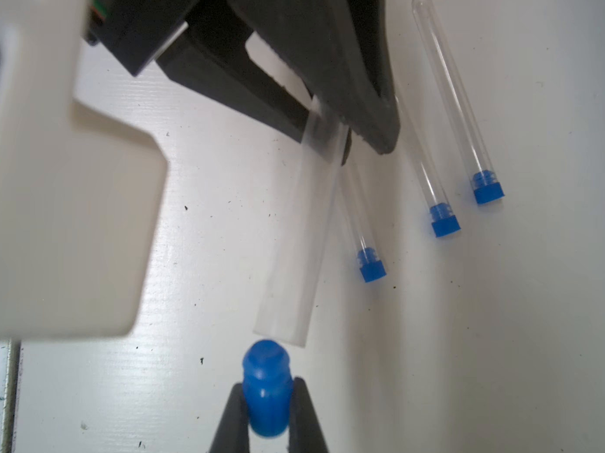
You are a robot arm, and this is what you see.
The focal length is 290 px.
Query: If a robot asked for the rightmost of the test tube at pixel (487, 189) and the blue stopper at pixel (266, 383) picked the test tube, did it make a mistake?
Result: no
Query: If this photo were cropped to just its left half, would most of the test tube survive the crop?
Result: no
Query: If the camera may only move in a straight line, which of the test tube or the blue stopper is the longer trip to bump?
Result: the test tube
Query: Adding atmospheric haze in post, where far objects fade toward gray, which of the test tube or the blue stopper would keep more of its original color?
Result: the blue stopper
